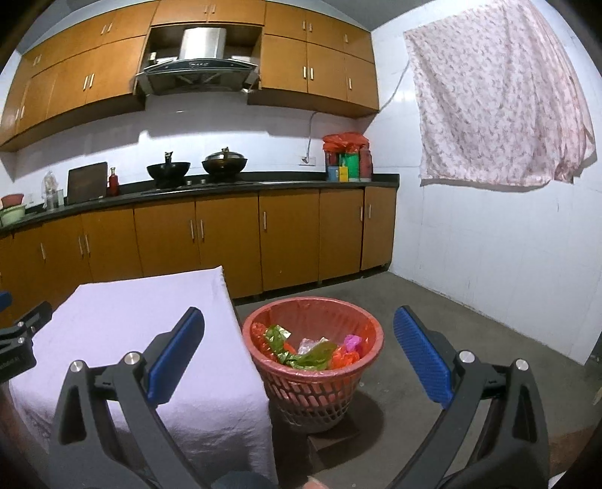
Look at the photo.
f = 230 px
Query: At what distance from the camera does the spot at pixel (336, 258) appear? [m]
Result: The depth is 1.693m.
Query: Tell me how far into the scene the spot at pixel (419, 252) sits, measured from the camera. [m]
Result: Roughly 1.650m from the viewpoint.
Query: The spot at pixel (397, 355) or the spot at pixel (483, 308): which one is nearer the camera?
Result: The spot at pixel (397, 355), I think.
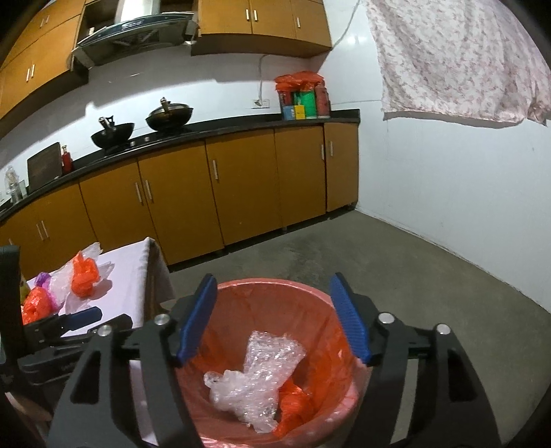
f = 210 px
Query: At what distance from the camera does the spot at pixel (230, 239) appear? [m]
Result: The depth is 1.298m.
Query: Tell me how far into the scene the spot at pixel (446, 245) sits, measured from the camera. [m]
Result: Roughly 1.034m from the viewpoint.
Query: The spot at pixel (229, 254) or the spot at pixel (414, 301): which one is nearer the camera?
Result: The spot at pixel (414, 301), I think.
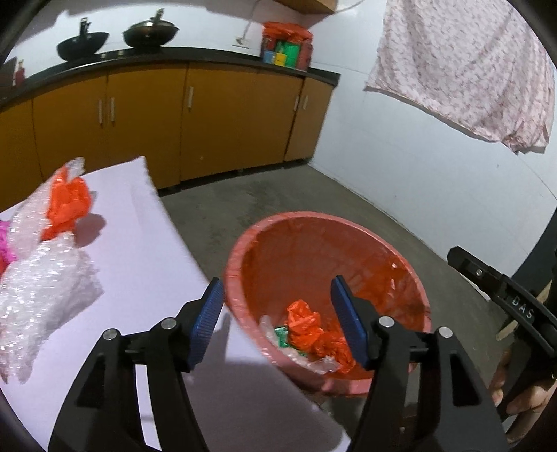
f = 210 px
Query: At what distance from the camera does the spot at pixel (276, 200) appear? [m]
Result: The depth is 1.293m.
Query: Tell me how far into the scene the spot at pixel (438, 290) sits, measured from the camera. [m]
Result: Roughly 0.949m from the viewpoint.
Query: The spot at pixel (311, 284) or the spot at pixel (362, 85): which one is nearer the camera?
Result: The spot at pixel (311, 284), I think.
